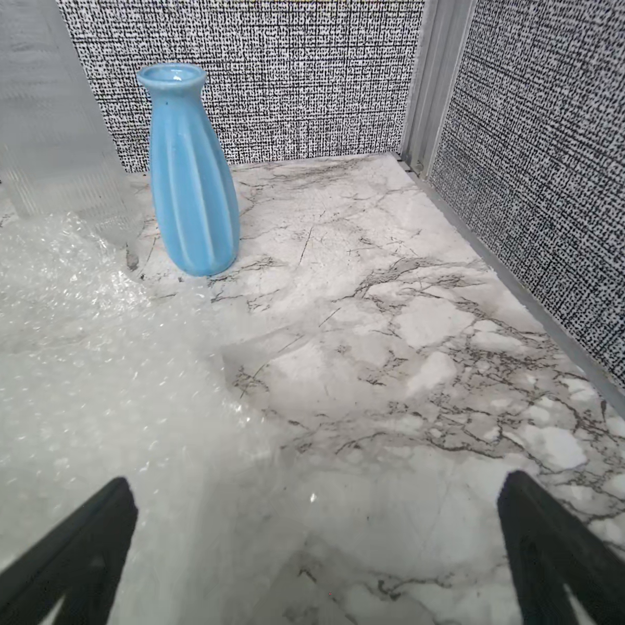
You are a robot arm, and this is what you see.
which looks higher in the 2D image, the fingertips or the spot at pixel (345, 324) the spot at pixel (345, 324)
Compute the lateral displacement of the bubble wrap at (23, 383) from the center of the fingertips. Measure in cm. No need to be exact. 17 to the left
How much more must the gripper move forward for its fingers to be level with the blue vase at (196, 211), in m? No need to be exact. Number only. 0.17
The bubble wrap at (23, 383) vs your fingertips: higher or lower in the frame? higher
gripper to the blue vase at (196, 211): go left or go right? left
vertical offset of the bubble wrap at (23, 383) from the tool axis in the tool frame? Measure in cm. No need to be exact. 5 down
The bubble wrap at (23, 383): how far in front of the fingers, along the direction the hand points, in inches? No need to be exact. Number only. 4
